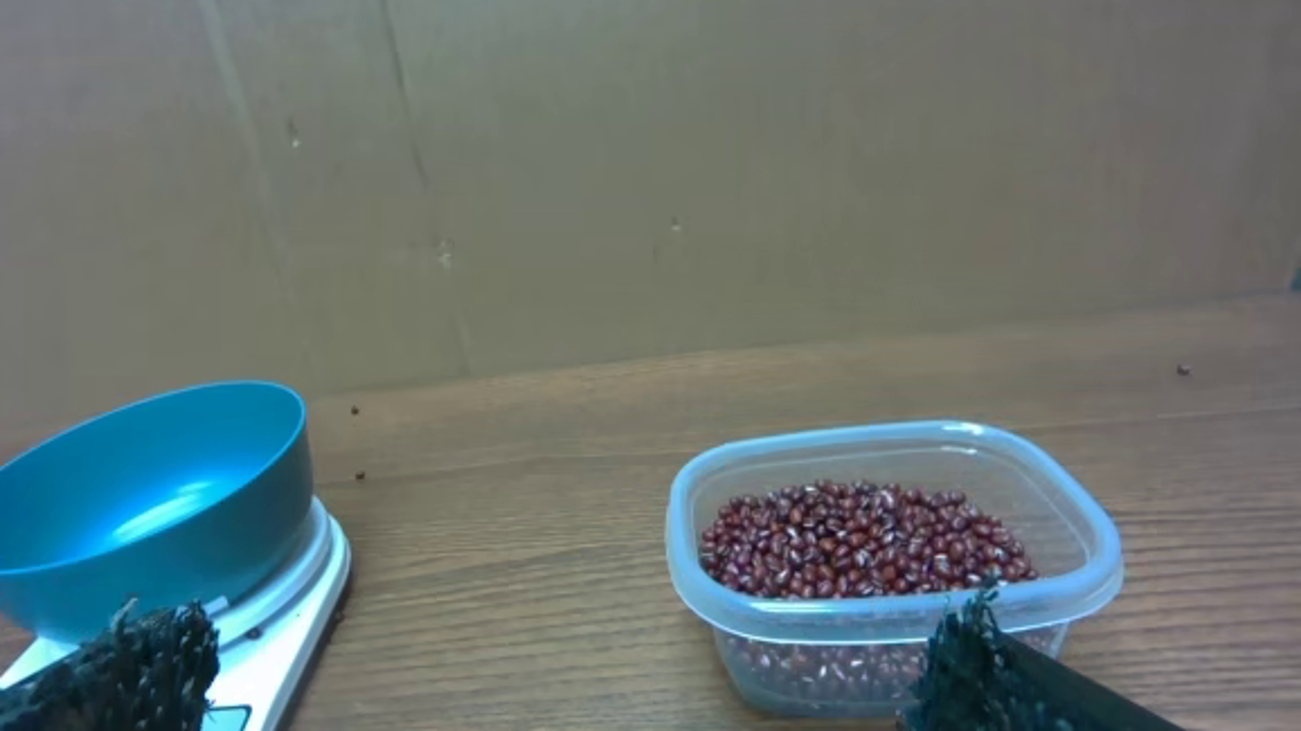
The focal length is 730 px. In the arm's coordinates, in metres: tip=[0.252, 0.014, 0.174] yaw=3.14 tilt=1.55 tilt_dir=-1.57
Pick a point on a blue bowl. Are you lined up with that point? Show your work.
Blue bowl: at (147, 509)
Going straight down, the gripper lands: below the picture
Offset right in the picture ≈ -0.275 m
Offset up in the picture ≈ 0.278 m
Picture right, in the arm's axes = (cos(yaw), sin(yaw)) = (cos(3.14), sin(3.14)) = (-1.000, 0.002)
Picture up, in the arm's axes = (-sin(yaw), cos(yaw)) = (-0.002, -1.000)
Move = offset right × picture right + offset up × picture up = -0.275 × (-1.000, 0.002) + 0.278 × (-0.002, -1.000) = (0.274, -0.279) m
Target = tip + move = (0.252, 0.014) + (0.274, -0.279) = (0.526, -0.265) m
Distance to move = √(0.274² + (-0.279)²) = 0.391 m
Lined up (within 0.02 m)? 0.391 ≥ 0.02, so no
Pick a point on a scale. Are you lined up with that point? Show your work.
Scale: at (273, 628)
Going straight down, the gripper lands: below the picture
Offset right in the picture ≈ -0.174 m
Offset up in the picture ≈ 0.194 m
Picture right, in the arm's axes = (cos(yaw), sin(yaw)) = (cos(3.14), sin(3.14)) = (-1.000, 0.002)
Picture up, in the arm's axes = (-sin(yaw), cos(yaw)) = (-0.002, -1.000)
Move = offset right × picture right + offset up × picture up = -0.174 × (-1.000, 0.002) + 0.194 × (-0.002, -1.000) = (0.174, -0.194) m
Target = tip + move = (0.252, 0.014) + (0.174, -0.194) = (0.426, -0.180) m
Distance to move = √(0.174² + (-0.194)²) = 0.261 m
Lined up (within 0.02 m)? 0.261 ≥ 0.02, so no
